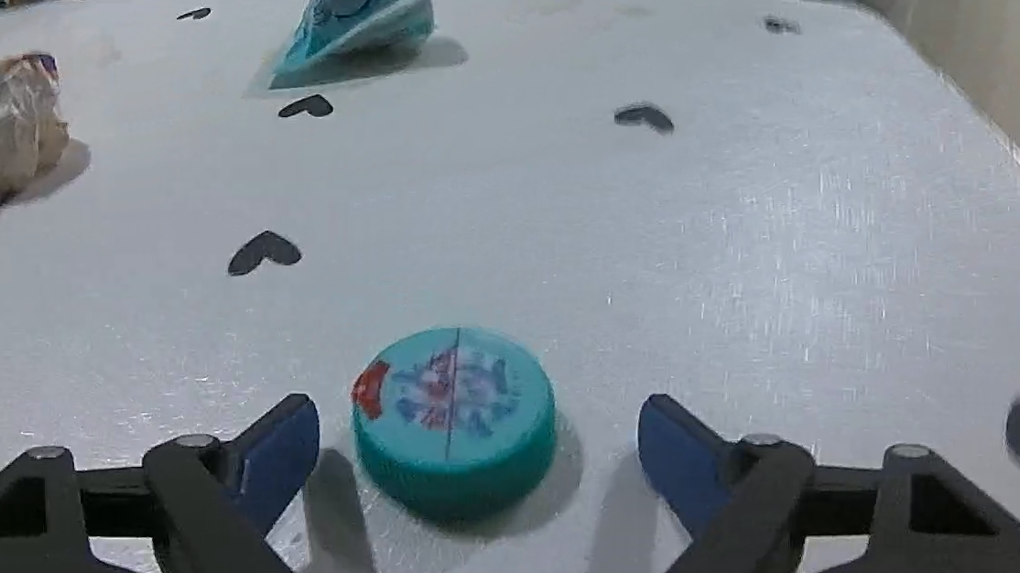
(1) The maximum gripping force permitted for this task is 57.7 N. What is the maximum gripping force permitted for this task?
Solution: 57.7 N
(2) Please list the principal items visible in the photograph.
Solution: Round teal object, teal packet, beige crinkled item, white surface, gripper jaws
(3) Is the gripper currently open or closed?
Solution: The gripper is open.
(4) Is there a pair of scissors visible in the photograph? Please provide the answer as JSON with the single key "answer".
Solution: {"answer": "no"}
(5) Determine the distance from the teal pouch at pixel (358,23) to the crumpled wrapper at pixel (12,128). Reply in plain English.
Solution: I'd say 18.4 centimetres.
